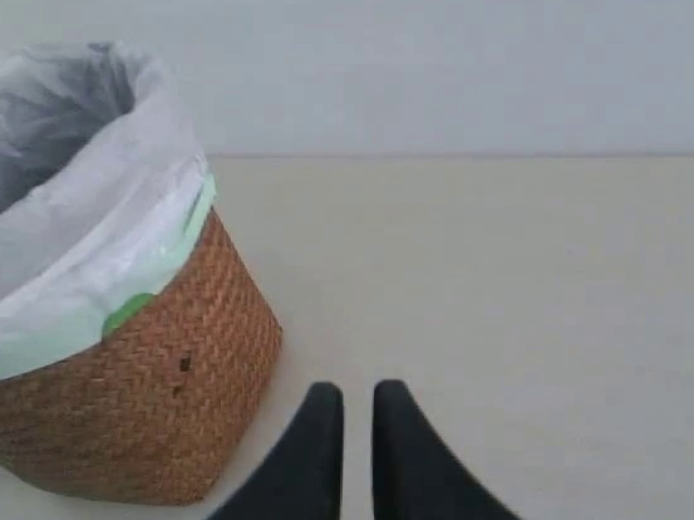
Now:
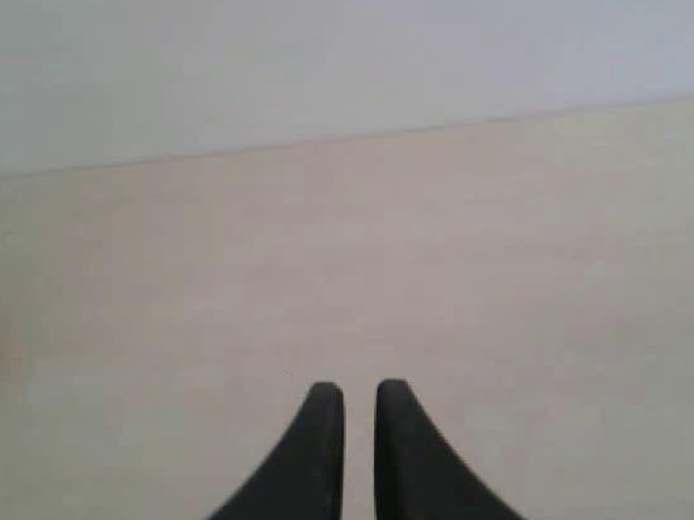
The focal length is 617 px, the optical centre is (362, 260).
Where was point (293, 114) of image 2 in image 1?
[629, 126]
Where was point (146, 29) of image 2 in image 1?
[468, 24]
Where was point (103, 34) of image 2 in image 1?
[418, 28]
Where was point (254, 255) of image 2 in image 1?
[583, 332]
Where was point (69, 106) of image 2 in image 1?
[369, 100]
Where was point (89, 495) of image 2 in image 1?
out of view
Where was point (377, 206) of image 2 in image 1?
out of view
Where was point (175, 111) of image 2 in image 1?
[482, 112]
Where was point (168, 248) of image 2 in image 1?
[475, 296]
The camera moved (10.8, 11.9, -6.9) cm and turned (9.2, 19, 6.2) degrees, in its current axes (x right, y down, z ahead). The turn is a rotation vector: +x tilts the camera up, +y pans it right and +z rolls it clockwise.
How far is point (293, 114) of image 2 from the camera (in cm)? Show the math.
In image 1: (629, 126)
Lens distortion: small
With the camera's turn undone = (629, 126) rotated by (-9.2, -19, -6.2) degrees = (397, 219)
Parallax in y = 219 - 114 = 105 px
Pixels from centre = 219 - 260 = -41 px
Depth = (focal length · move down - pixels from centre · move ahead) / parallax = (617 · 11.9 - (-41) · (-6.9)) / 105 = (7342.3 - 282.9) / 105 = 7059.4 / 105 = 67.2 cm
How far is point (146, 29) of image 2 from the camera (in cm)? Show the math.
In image 1: (468, 24)
Lens distortion: small
With the camera's turn undone = (468, 24) rotated by (-9.2, -19, -6.2) degrees = (241, 133)
Parallax in y = 133 - 29 = 104 px
Pixels from centre = 133 - 260 = -127 px
Depth = (focal length · move down - pixels from centre · move ahead) / parallax = (617 · 11.9 - (-127) · (-6.9)) / 104 = (7342.3 - 876.3) / 104 = 6466 / 104 = 62.2 cm
